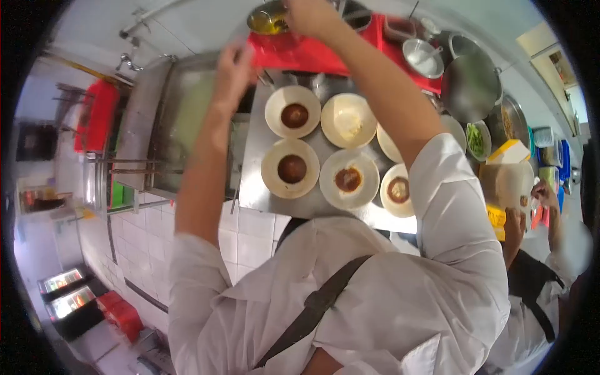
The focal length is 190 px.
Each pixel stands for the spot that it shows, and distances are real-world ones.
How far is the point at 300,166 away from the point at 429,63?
47.2 cm

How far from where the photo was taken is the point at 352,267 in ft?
0.770

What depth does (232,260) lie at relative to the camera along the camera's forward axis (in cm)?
151.1

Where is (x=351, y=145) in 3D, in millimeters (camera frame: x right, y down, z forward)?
(138, -118, 520)

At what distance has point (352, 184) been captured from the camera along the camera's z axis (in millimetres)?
528

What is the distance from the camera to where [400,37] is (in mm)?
321

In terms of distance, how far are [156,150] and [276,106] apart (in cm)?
52.8

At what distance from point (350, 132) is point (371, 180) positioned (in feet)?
0.493

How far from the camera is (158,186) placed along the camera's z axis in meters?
0.624

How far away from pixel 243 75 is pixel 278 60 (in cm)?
23.9

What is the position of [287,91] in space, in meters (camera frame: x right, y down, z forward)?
(-0.040, -0.275, 0.509)

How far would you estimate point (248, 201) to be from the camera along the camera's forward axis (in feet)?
3.017

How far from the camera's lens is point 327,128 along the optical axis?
496mm

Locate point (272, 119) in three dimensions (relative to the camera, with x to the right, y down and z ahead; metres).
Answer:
(-0.084, -0.191, 0.515)

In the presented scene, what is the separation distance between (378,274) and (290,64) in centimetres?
52.9

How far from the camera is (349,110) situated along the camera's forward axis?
520mm

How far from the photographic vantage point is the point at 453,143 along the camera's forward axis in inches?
7.39
